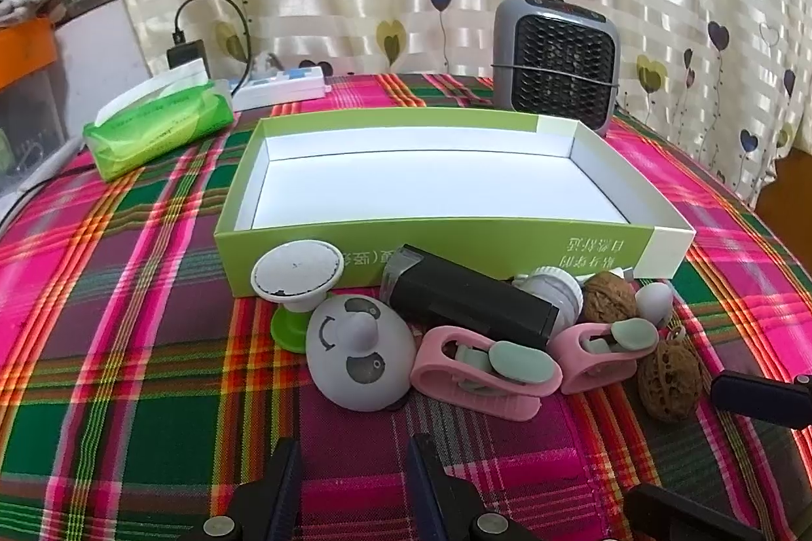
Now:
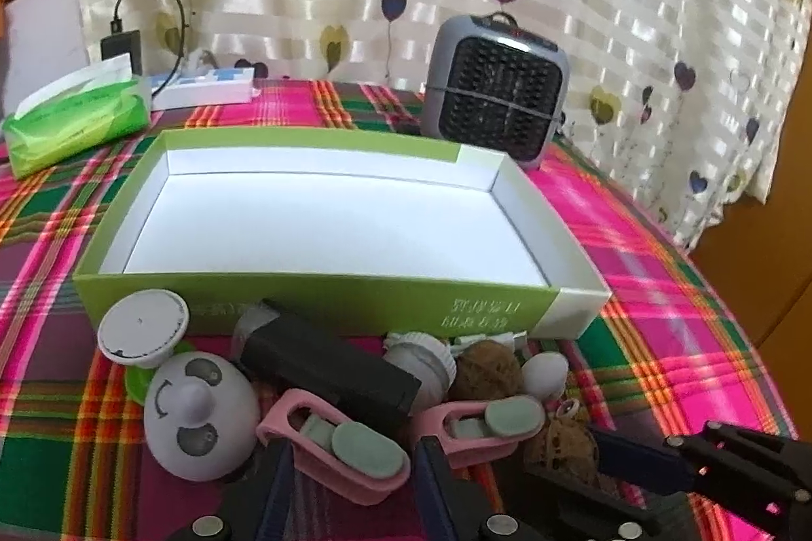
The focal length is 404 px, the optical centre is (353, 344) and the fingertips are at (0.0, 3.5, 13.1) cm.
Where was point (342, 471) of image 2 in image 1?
[502, 385]
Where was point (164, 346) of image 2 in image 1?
[326, 283]
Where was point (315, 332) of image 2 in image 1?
[460, 269]
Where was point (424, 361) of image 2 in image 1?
[557, 288]
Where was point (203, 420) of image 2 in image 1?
[370, 349]
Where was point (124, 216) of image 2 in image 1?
[243, 191]
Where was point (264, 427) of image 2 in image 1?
[420, 360]
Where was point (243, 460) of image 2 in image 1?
[404, 392]
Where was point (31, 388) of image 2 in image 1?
[164, 352]
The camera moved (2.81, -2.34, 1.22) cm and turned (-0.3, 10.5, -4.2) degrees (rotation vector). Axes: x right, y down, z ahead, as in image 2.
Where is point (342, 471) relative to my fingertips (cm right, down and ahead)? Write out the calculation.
Same point in image 1: (502, 385)
Lens distortion: small
With the camera's turn undone = (502, 385) rotated by (0.3, -10.5, 4.2) degrees = (419, 389)
Parallax in y = 389 − 471 = -82 px
Pixels from centre = 389 − 344 = 45 px
Depth = (focal length × move down − pixels from centre × move ahead) ÷ parallax = (404 × (-2.34) − 45 × 1.22) ÷ (-82) = (-945.36 − 54.9) ÷ (-82) = -1000.26 ÷ (-82) = 12.2 cm
Right of the camera ≈ -0.3 cm
Down from the camera ≈ 4.0 cm
From the fingertips = (right, down, depth) − fingertips = (-0.3, 4.0, 12.2) − (0.0, 3.5, 13.1) = (-0.3, 0.5, -0.9) cm
Between the fingers? yes
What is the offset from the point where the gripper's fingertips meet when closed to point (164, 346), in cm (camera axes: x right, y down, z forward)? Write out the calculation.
Same point in image 1: (326, 283)
Lens distortion: too large to triangulate
Estimated depth ≈ 11.9 cm
Right of the camera ≈ -6.0 cm
Down from the camera ≈ 0.0 cm
From the fingertips = (right, down, depth) − fingertips = (-6.0, 0.0, 11.9) − (0.0, 3.5, 13.1) = (-6.0, -3.5, -1.2) cm
Between the fingers? no
